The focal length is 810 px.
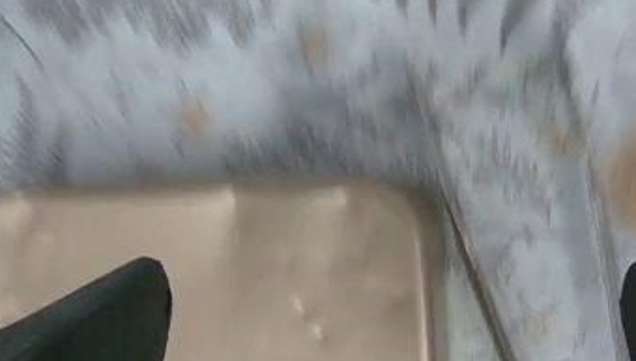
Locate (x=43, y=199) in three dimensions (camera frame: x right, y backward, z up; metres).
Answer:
(-0.097, -0.300, -0.007)

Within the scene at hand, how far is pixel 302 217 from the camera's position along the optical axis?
0.913 ft

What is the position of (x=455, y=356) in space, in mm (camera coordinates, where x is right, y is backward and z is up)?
(57, -333, -73)

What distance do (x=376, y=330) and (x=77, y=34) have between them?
0.195 meters

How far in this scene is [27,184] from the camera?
37.4 centimetres

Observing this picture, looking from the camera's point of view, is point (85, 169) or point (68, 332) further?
point (85, 169)

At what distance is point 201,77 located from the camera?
0.354 metres

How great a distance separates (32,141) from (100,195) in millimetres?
94

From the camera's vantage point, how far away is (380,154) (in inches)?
13.28

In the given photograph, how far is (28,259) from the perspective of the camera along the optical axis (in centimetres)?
30.1

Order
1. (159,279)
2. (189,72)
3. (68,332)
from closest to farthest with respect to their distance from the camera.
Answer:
(68,332)
(159,279)
(189,72)

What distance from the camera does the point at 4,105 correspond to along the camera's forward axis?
0.376m

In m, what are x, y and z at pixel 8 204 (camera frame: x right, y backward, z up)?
(-0.110, -0.302, -0.009)

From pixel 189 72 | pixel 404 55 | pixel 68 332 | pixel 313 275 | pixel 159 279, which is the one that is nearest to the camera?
pixel 68 332

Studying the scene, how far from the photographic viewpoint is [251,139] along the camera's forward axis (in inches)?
13.77

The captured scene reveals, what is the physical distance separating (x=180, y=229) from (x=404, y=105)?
10.7 cm

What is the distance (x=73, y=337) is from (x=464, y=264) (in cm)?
23.9

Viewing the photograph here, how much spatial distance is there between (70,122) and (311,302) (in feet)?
0.512

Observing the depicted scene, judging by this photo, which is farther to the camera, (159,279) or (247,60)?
(247,60)

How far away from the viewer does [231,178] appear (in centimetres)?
35.2

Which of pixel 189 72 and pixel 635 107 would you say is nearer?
pixel 635 107

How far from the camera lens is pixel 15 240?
11.89 inches

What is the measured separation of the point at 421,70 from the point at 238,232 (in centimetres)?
10.7
